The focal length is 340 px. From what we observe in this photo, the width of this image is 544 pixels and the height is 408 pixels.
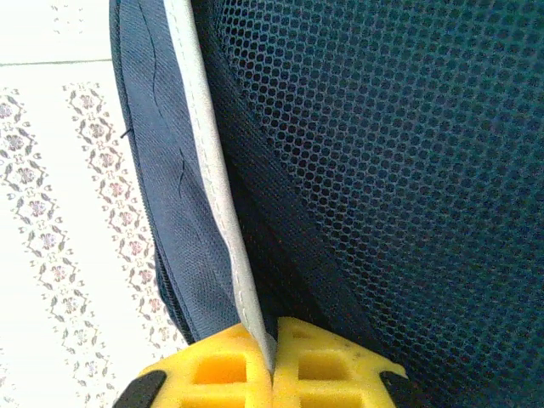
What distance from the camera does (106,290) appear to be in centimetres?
61.8

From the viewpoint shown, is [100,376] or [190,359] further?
[100,376]

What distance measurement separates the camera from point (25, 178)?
57.7 centimetres

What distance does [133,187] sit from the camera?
2.187 ft

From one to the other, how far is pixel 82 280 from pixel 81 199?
150 millimetres

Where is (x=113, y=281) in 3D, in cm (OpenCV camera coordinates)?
(-29.9, 13.9, 62.5)

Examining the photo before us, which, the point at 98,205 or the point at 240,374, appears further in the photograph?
the point at 98,205

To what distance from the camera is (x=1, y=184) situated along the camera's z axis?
55.9cm

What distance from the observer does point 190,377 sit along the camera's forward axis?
0.210ft

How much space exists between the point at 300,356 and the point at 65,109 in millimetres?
714

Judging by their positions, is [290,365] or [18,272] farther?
[18,272]

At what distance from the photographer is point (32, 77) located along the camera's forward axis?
1.952 ft

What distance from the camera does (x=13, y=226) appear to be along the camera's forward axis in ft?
1.836

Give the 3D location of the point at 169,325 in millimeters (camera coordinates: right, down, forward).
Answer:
(-205, 236, 664)

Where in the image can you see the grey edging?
[208, 195]

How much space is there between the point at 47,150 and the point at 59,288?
0.813 ft

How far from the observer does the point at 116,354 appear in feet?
2.002

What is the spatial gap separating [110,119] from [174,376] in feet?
2.309
